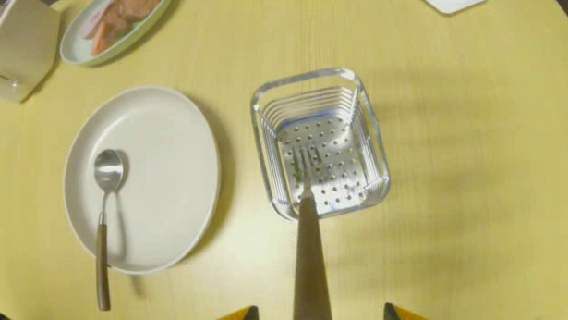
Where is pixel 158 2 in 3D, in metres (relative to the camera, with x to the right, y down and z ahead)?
(-0.192, -0.266, 0.356)

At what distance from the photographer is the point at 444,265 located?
237 millimetres

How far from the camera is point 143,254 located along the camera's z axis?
279 mm

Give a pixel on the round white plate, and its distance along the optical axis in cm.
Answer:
(175, 164), 29.6 cm

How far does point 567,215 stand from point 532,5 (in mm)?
390

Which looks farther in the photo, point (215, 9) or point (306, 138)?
point (215, 9)

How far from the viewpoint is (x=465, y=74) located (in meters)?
0.284

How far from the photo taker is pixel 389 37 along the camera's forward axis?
1.011 feet

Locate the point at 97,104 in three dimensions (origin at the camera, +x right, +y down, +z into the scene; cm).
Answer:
(-25.2, -9.1, 34.5)

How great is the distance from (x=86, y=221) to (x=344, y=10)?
1.363 feet

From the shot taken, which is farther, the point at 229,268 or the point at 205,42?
the point at 205,42

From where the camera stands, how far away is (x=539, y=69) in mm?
273

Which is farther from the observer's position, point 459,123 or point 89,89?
point 89,89

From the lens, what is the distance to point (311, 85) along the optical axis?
30.4 cm

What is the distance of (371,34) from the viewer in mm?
312

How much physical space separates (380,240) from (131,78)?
1.203 ft

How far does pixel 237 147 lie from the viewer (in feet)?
0.972

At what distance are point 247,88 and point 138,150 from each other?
0.141m
